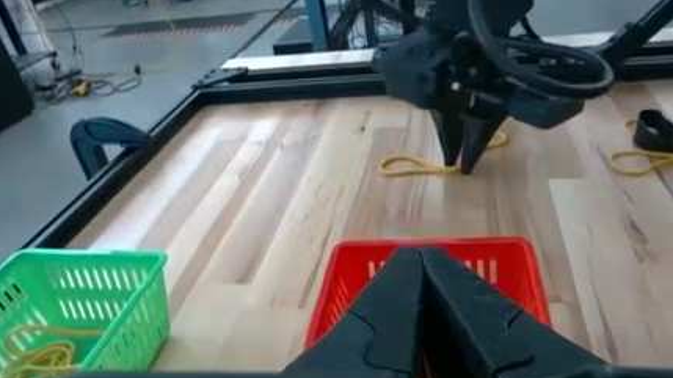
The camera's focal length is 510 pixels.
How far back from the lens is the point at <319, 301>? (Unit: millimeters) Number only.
264
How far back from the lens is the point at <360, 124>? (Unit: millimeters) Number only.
569
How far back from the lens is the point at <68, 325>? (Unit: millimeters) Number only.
355
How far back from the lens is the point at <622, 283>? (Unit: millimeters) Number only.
311
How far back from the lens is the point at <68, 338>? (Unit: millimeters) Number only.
346
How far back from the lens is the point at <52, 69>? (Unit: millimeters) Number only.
3955
